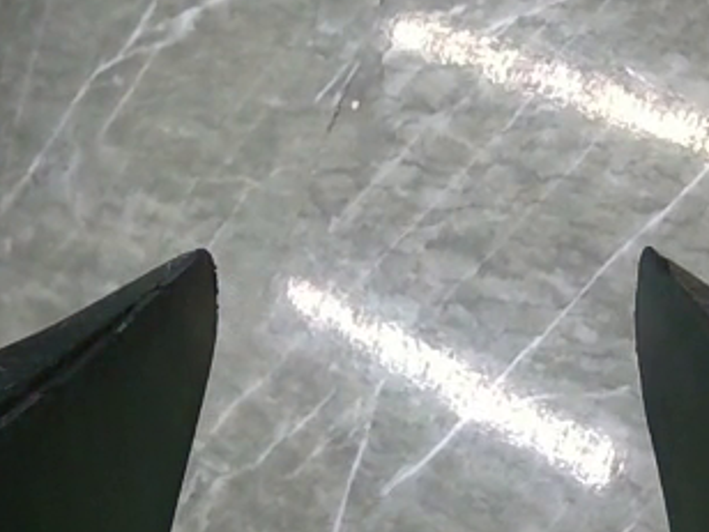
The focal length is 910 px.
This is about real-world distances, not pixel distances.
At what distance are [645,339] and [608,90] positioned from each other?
0.795 ft

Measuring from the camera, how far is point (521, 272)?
374 mm

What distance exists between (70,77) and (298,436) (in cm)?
25.1

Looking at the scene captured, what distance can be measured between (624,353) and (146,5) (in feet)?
1.048

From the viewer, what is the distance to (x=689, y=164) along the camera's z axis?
0.338m

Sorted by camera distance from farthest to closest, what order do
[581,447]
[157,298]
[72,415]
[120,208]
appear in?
[120,208] > [581,447] > [157,298] > [72,415]

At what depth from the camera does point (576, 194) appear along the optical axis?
36.2 cm

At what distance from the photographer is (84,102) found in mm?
520

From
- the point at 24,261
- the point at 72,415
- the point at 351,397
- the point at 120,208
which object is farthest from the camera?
the point at 24,261

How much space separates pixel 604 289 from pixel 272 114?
18.8 cm

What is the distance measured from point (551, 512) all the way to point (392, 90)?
0.193 metres

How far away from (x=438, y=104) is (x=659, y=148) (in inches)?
4.02

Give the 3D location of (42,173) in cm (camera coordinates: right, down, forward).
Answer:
(-17.7, -5.4, 53.5)

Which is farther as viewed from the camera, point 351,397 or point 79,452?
point 351,397

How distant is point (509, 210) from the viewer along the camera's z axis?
378mm

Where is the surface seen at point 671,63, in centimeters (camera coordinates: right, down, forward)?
(12.6, -8.0, 34.3)

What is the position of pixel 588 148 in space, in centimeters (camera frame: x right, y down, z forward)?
(9.5, -4.8, 36.0)

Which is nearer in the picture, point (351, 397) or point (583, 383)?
point (583, 383)

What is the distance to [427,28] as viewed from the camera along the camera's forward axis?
1.323 ft

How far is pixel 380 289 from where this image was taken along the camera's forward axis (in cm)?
41.0

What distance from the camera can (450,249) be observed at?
1.287 feet

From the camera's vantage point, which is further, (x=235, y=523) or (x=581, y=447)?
(x=235, y=523)

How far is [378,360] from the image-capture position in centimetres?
40.9
